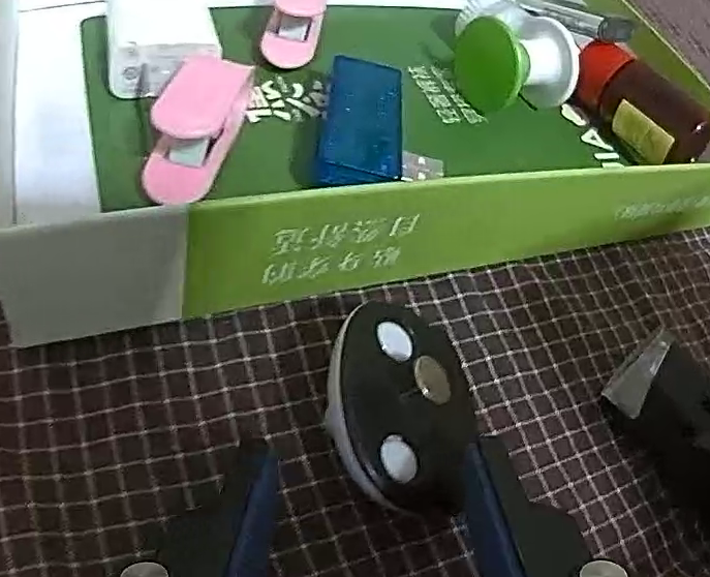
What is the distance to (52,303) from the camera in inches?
4.45

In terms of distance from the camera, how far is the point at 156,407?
4.99 inches

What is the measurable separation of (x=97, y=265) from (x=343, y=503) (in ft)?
0.223

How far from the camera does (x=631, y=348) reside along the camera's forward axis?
172 millimetres

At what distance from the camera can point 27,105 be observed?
16.4 centimetres

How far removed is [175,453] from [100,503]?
0.019 m

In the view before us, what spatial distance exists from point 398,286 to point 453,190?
3.4cm

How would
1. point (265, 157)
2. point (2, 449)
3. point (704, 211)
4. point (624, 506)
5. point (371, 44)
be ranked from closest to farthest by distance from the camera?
point (2, 449) → point (624, 506) → point (265, 157) → point (704, 211) → point (371, 44)

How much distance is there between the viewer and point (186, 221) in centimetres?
11.1

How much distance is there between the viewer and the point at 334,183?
158mm

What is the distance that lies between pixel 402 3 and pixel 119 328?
0.185 meters

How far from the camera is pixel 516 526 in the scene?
0.088 meters

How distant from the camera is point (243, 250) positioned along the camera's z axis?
12.3 centimetres

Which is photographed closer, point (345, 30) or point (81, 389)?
point (81, 389)

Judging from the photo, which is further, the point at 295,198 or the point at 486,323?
the point at 486,323

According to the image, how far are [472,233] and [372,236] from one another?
0.029 metres

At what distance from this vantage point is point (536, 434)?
0.147 metres

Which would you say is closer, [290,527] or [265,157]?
[290,527]

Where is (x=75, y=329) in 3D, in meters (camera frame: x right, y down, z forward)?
(-0.057, 0.008, 0.122)

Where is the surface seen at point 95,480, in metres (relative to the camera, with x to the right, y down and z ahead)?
(-0.052, 0.038, 0.115)

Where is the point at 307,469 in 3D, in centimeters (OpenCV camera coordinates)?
(-1.0, 3.8, 12.9)

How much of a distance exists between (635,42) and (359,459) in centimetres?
21.8

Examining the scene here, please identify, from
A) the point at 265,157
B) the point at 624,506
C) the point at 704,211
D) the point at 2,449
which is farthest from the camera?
the point at 704,211
